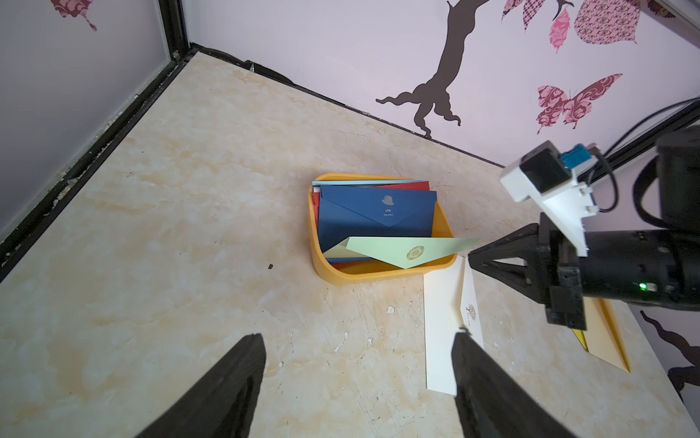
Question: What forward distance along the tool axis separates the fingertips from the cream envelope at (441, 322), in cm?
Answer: 21.5 centimeters

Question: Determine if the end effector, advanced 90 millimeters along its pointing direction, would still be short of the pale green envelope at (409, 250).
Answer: yes

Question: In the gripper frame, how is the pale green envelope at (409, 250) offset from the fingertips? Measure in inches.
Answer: right by 2.9 inches, then down by 3.8 inches, then forward by 7.6 inches

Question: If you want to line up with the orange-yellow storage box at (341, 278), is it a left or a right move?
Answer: left

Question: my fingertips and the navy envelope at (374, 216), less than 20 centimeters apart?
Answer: no

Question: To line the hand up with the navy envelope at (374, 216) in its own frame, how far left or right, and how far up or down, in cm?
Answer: right by 3.4 centimeters, then down by 8.8 centimeters

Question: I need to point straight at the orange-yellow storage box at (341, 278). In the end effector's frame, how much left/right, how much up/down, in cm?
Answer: left by 1.4 centimeters, then down by 12.7 centimeters

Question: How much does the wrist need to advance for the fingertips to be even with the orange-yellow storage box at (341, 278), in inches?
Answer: 7.1 inches

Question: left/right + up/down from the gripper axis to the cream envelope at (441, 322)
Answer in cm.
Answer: right by 14.5 centimeters, then down by 24.4 centimeters

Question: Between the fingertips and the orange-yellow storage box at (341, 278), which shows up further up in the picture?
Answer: the orange-yellow storage box at (341, 278)

